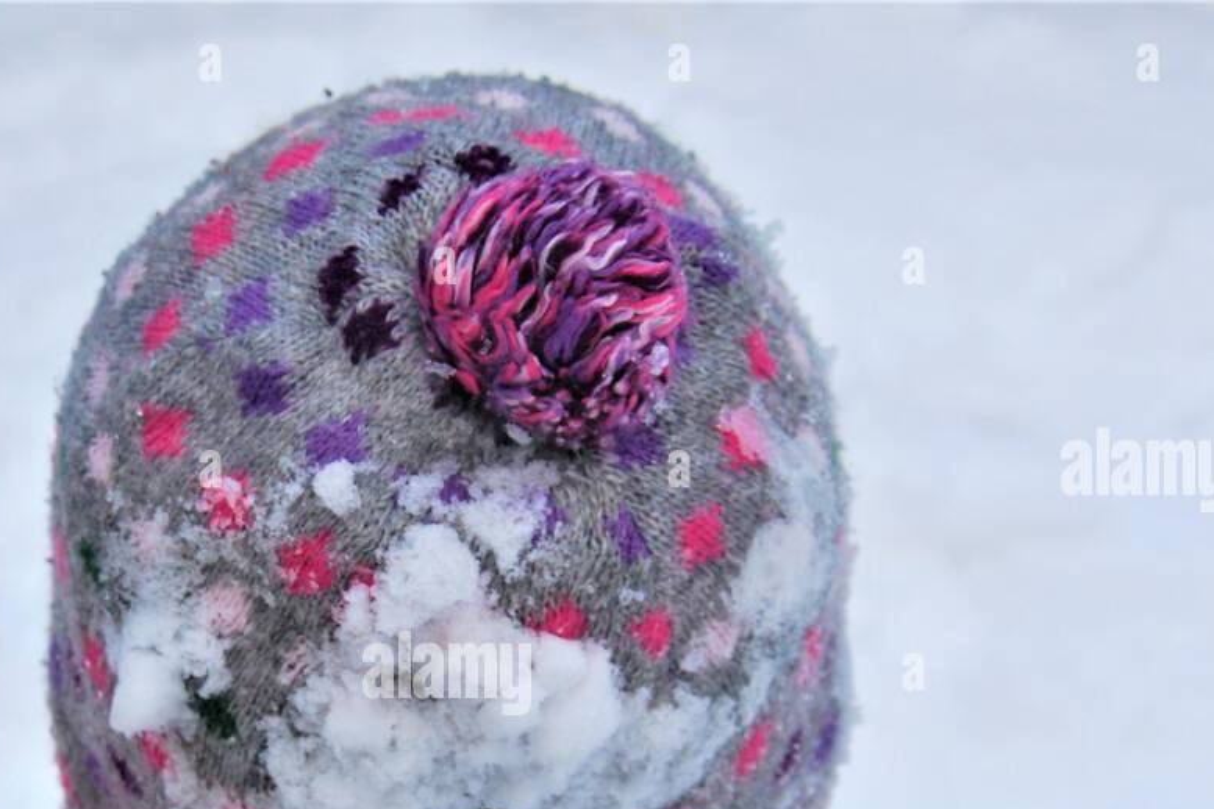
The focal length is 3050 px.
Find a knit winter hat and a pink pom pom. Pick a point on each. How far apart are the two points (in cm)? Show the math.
Knit winter hat: at (447, 555), depth ≈ 68.3 cm
Pink pom pom: at (555, 299), depth ≈ 66.5 cm
Gap across the image ≈ 5.9 cm
Depth gap = 68.3 − 66.5 = 1.8 cm
Distance = √(gap across the image² + depth gap²) = √(5.9² + 1.8²) = 6.2 cm
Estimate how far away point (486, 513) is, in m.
0.686
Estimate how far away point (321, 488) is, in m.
0.687
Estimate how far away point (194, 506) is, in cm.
70.1
